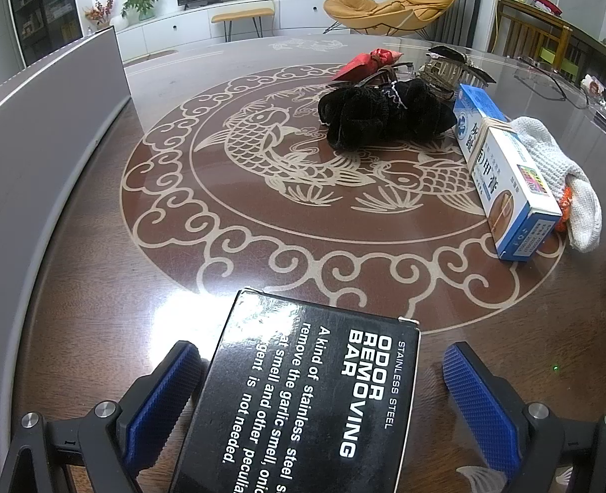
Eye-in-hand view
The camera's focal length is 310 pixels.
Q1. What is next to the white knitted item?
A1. A blue and white box lies next to it on the table.

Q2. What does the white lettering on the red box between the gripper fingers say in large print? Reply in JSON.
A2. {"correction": "the box is black, not red", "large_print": "ODOR REMOVING BAR"}

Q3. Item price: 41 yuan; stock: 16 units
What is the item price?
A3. The item price is 41 yuan.

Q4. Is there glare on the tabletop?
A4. Yes, a bright reflection shows on the glossy tabletop near the left gripper finger.

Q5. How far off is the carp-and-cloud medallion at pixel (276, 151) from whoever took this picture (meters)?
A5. Around 0.22 m

